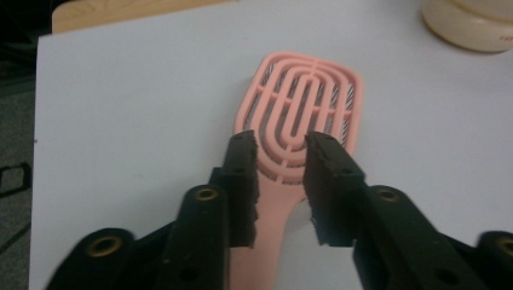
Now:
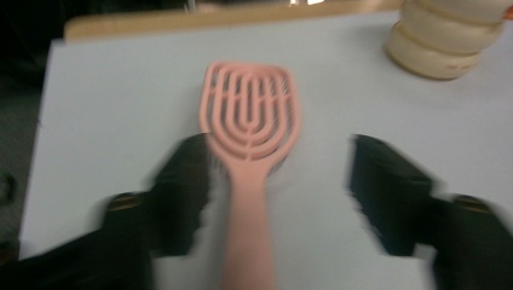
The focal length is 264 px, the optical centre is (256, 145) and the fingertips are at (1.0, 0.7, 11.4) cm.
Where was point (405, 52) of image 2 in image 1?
[448, 23]
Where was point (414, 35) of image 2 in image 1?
[459, 1]
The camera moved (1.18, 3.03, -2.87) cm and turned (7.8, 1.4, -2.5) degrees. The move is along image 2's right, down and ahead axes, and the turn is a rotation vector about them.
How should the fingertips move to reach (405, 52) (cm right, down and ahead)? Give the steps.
Same point in image 1: (448, 23)
Lens distortion: small
Corrected for the turn = (448, 23) rotated by (-7.8, -1.4, 2.5) degrees = (433, 74)
Shift in x = 433 - 405 = 28 px
Pixels from centre = 433 - 256 = 177 px
Depth = (focal length * move right - pixels from centre * move ahead) / shift = (264 * 1.18 - 177 * (-2.87)) / 28 = (311.52 - (-507.99)) / 28 = 819.51 / 28 = 29.3 cm
Right of the camera: about 16.8 cm
Down from the camera: about -10.4 cm
From the fingertips = (right, down, depth) - fingertips = (16.8, -10.4, 29.3) - (1.0, 0.7, 11.4) = (15.8, -11.1, 17.9) cm
Between the fingers? no
